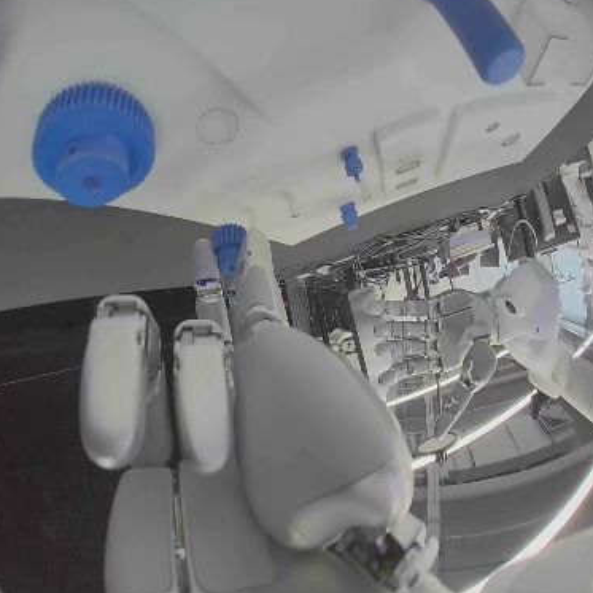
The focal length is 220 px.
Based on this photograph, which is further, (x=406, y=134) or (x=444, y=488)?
(x=444, y=488)

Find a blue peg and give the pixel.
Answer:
(228, 244)

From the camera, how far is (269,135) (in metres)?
0.078

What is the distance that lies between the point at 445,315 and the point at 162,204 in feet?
1.010

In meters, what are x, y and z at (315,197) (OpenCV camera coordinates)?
(0.014, -0.058, 0.150)

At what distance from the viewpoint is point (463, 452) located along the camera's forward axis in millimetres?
2448

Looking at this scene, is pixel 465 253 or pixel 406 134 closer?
pixel 406 134

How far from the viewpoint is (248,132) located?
0.237 ft

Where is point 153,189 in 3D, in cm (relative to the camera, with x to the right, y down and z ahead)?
(-6.5, -4.0, 8.1)

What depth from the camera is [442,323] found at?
243mm

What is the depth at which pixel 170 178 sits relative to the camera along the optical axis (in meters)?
0.080

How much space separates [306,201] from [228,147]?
8.2 cm

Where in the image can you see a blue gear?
(91,143)

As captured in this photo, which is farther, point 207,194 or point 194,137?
point 207,194

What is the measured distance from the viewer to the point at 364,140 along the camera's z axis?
95mm

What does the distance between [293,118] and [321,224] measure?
0.150m

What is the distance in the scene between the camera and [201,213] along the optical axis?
120 mm

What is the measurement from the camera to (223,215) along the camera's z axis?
13.0 centimetres

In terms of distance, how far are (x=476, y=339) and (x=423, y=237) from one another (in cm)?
33.6
